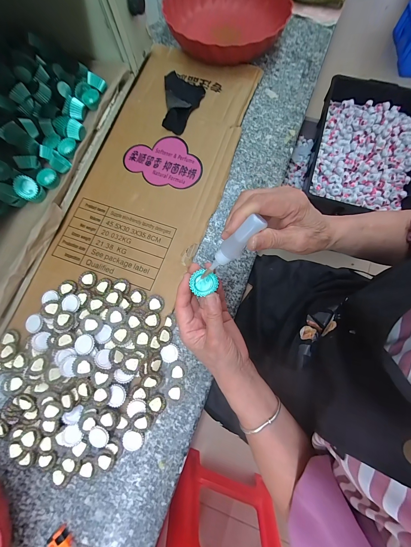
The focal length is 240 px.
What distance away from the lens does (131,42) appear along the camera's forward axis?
16.69 inches

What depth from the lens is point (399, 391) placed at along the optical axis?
0.576ft

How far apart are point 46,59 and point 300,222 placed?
1.876 ft

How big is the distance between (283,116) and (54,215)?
1.471 feet

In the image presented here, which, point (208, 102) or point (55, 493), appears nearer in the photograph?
point (55, 493)

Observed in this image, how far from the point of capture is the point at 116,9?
14.88 inches

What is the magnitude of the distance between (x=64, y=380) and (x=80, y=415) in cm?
5.7

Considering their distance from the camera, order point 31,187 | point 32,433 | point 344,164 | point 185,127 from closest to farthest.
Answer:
point 32,433 → point 31,187 → point 185,127 → point 344,164

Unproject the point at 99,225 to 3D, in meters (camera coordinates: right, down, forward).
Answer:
(-0.180, -0.081, 0.404)

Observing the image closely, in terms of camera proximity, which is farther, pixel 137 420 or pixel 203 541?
pixel 203 541

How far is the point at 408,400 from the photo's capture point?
0.555ft

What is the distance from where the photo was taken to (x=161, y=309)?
0.359 meters

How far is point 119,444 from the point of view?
328mm

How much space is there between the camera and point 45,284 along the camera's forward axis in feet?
1.230

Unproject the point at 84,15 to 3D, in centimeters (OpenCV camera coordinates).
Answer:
(-19.1, -40.9, 37.7)

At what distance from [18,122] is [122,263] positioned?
0.280m

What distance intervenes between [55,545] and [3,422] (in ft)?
0.536

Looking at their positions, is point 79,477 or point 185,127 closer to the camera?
point 79,477

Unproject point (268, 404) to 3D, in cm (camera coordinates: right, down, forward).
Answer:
(7.8, 16.3, 29.6)

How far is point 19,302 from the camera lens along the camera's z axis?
1.222 feet

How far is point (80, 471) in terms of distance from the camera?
0.317m

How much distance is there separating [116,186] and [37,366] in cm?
30.5

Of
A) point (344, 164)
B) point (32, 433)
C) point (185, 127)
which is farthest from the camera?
point (344, 164)
